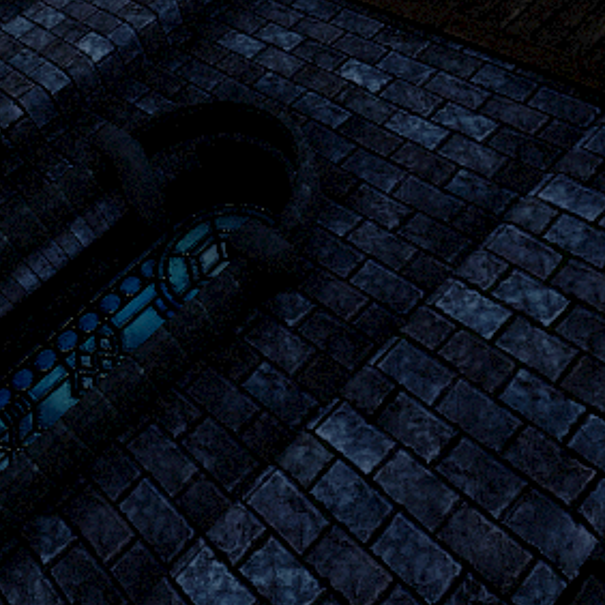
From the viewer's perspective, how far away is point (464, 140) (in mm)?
3816

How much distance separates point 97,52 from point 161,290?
1679 mm

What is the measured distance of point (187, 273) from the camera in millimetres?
4197

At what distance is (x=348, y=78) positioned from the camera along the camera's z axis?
14.0 ft

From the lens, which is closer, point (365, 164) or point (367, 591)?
point (367, 591)

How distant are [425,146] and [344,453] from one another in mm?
1940

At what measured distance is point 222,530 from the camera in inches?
101

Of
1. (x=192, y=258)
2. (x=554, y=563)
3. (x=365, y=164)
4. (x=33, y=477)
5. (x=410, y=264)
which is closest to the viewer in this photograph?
(x=554, y=563)

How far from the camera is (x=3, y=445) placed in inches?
148

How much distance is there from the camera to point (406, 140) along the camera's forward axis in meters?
3.89

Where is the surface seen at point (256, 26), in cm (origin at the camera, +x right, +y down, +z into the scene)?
(-33, -194, 471)

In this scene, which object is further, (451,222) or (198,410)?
(451,222)

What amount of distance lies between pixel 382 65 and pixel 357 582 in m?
3.09

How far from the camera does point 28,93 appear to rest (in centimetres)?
427

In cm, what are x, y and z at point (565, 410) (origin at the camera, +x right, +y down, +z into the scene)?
(97, 39, 262)

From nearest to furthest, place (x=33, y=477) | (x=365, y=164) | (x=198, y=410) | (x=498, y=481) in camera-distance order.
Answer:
(x=498, y=481)
(x=33, y=477)
(x=198, y=410)
(x=365, y=164)

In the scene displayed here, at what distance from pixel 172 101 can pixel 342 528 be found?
303cm

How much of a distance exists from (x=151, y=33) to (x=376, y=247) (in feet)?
7.81

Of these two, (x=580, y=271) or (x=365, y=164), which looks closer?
(x=580, y=271)

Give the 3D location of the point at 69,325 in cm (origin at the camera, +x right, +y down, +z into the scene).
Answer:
(-143, 13, 413)

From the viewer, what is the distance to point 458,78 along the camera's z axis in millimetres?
4092

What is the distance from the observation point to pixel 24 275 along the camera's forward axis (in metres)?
3.81

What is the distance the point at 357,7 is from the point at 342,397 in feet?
9.96
